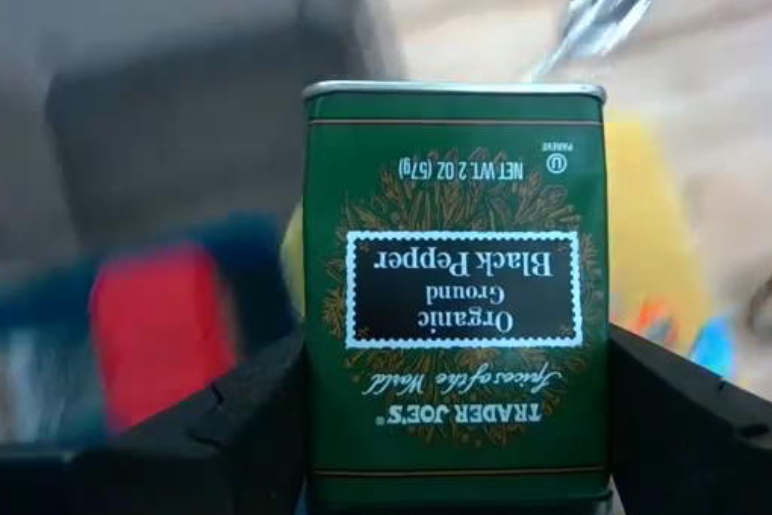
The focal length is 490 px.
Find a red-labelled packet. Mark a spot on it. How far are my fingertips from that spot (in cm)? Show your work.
Where the fingertips would meet: at (448, 340), depth ≈ 11.0 cm
Red-labelled packet: at (161, 308), depth ≈ 20.0 cm
Forward = object depth − fingertip depth = 20.0 − 11.0 = 9.0 cm
Right of the fingertips ≈ -10.9 cm
Down from the fingertips ≈ 0.3 cm
Total distance = √(forward² + right² + down²) = √(9.0² + (-10.9)² + 0.3²) = 14.1 cm
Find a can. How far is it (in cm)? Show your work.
Pixel: (456, 287)
Edges: (306, 302), (606, 300)
Size in pixels = √((606 − 306)² + (302 − 300)²) = 300 px
Actual size ≈ 5.3 cm
Depth = focal length × actual size / size in pixels = 490 × 5.3 / 300 = 8.7 cm
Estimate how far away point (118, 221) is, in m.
0.28
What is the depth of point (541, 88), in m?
0.09
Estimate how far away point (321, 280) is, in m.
0.09
